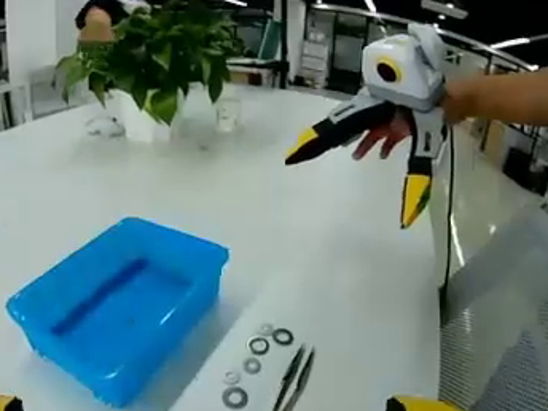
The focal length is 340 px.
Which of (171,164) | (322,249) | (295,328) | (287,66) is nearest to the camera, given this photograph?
(295,328)

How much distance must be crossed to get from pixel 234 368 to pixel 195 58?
57.6cm

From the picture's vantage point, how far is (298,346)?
0.275 metres

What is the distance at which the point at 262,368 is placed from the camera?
247 mm

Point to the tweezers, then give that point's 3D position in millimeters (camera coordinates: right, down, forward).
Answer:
[282,405], at (13, 147, 219)

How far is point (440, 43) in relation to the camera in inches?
10.36

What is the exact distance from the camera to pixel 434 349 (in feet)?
0.950

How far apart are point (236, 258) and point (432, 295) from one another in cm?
24.3

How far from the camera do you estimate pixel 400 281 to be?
0.383 metres

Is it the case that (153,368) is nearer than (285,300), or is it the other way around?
(153,368)

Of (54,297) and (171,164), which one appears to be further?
(171,164)

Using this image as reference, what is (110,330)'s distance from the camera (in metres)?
0.248

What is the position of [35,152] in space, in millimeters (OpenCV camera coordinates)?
(-540, -145, 632)

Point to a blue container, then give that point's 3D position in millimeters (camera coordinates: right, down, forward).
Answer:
(115, 301), at (-147, 90, 280)

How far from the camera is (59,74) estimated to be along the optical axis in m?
0.562

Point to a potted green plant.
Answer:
[160,69]

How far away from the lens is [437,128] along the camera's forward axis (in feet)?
1.004

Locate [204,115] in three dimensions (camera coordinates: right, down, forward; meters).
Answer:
(-0.205, -0.283, 1.005)

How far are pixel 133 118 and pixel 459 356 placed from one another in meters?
0.751

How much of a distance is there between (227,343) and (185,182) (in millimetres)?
337
